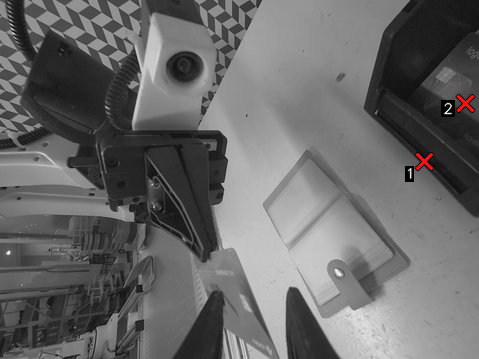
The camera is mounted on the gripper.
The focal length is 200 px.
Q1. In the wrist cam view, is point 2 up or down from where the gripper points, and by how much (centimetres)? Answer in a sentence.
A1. It's 7.3 cm up.

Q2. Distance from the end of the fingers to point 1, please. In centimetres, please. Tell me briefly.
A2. Estimated at 15.8 cm.

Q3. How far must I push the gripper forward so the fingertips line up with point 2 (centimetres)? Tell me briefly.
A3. Approx. 9.7 cm.

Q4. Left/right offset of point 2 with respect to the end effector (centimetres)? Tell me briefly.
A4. For point 2: 16.2 cm right.

